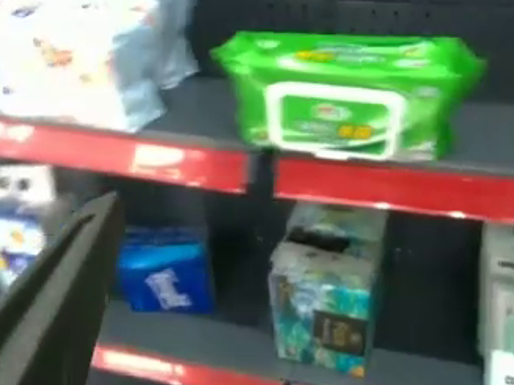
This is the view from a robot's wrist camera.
breadth of the green wipes pack: 0.108 metres.
the green wipes pack estimated length: 0.193 metres.
depth to the green wipes pack: 0.432 metres.
